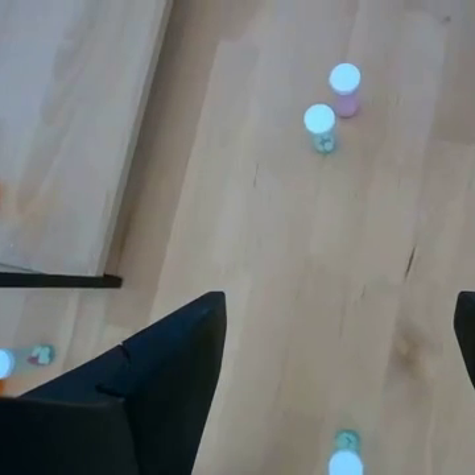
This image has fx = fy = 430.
1. If an object at the centre and the small pale bluish-green bottle at (346, 455) were listed from right to left, would the small pale bluish-green bottle at (346, 455) be listed after or before the centre object? Answer in JSON.
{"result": "before"}
2. If you stood behind the camera looking the way it points, which hand would be on the side of the small pale bluish-green bottle at (346, 455): right or left? Answer in JSON.
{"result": "right"}
